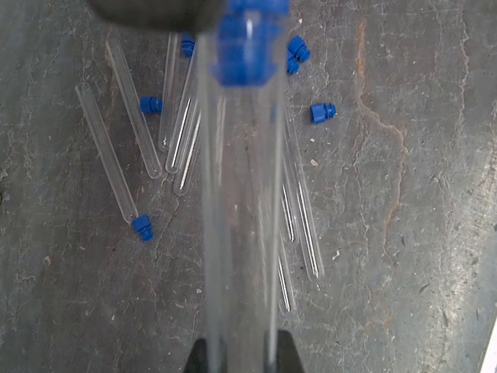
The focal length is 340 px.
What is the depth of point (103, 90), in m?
0.358
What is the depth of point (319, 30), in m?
0.315
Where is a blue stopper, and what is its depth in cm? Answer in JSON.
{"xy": [322, 110], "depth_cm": 28.6}
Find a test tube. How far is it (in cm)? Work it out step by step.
Position in the image: (115, 52)
Opposite edges: (110, 39), (157, 178)
Span in pixels = sqrt((157 - 110)^2 + (178 - 39)^2) = 147 px
Physical span: about 15.9 cm
Depth = focal length * physical span / span in pixels = 340 * 15.9 / 147 = 36.8 cm
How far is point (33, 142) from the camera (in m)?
0.366
